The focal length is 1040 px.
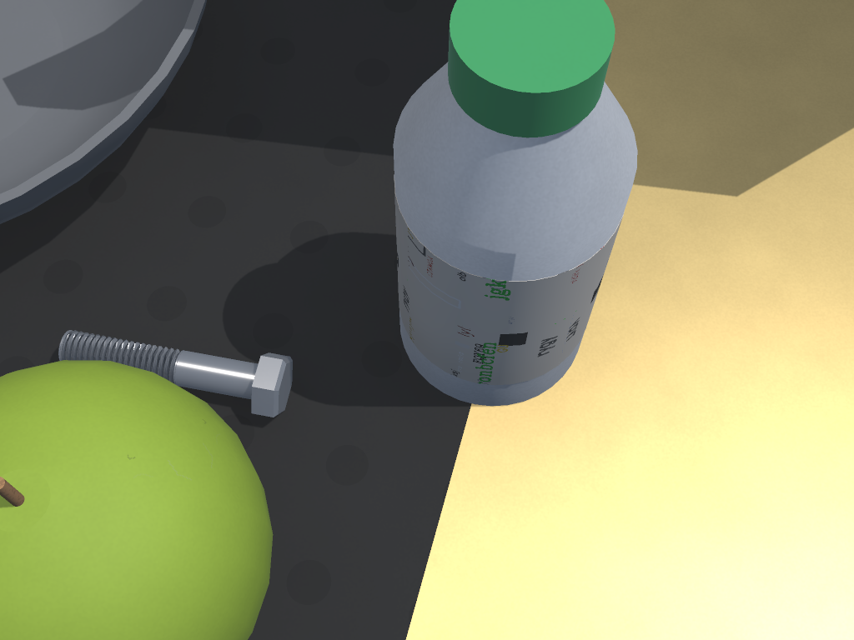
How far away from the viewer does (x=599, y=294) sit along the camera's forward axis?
0.300 metres

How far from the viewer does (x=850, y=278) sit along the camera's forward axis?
30.3cm

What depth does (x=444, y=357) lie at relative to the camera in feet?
0.868

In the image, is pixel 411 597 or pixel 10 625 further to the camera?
pixel 411 597

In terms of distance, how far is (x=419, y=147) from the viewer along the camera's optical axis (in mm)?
210

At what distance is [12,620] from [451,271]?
10.9 cm

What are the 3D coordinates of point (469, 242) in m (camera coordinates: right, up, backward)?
(0.009, 0.016, -0.210)

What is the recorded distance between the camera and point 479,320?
23.8 cm

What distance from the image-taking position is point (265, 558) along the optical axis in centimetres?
22.3

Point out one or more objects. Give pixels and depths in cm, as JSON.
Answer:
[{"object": "bottle", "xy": [509, 197], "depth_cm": 20.2}]

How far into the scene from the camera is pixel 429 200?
21.1 cm

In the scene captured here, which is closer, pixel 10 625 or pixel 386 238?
pixel 10 625

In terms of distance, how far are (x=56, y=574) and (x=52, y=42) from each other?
8.14 inches

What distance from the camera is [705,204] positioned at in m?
0.314

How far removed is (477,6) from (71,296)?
0.163 m

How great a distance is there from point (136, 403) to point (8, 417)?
0.079 ft

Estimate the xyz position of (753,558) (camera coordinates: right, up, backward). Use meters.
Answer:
(0.084, -0.061, -0.266)

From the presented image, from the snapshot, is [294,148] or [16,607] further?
[294,148]
